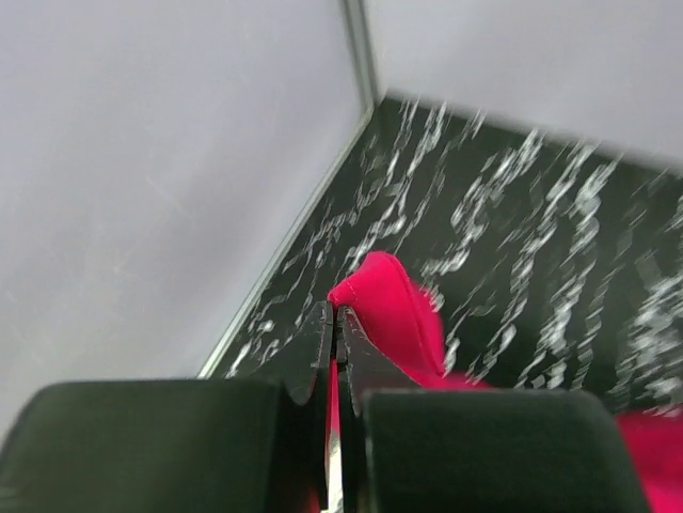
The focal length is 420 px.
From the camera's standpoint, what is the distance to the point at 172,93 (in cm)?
41.9

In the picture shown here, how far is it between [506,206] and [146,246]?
0.493 m

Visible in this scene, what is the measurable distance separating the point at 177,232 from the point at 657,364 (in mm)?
598

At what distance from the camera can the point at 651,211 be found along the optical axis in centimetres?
57.3

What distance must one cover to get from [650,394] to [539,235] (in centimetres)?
23.5

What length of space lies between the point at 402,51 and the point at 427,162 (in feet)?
0.589

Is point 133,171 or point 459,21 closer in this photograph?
point 133,171

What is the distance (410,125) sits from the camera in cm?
71.6

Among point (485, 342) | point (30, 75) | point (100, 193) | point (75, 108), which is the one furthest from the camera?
point (485, 342)

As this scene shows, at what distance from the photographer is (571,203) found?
60.0 centimetres

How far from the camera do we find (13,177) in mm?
329

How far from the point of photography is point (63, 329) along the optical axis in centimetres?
41.9

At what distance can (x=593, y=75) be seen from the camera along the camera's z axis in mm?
536

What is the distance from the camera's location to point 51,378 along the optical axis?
1.406 ft

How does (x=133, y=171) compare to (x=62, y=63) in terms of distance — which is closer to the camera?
(x=62, y=63)

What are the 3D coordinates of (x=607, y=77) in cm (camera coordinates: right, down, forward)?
(34.1, -23.5, 52.9)

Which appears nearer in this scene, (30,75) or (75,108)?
(30,75)

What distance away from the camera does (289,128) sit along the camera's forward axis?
60.2 cm

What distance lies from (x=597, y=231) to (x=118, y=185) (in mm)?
601

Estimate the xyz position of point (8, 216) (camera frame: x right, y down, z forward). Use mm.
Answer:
(-275, -36, 337)

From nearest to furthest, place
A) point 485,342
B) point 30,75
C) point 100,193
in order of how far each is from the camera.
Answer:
point 30,75
point 100,193
point 485,342

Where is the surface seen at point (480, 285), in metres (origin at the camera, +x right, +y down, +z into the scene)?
(0.191, 0.035, 0.576)

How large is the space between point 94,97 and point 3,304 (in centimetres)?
19.7
